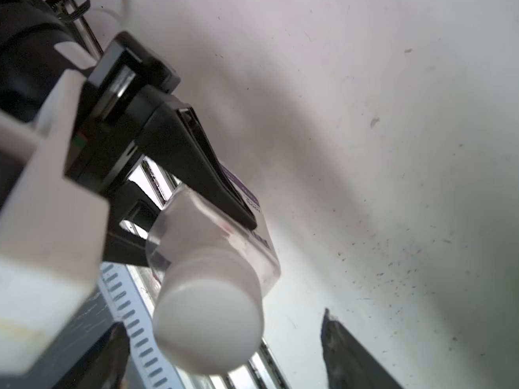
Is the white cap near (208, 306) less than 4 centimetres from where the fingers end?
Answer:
Yep
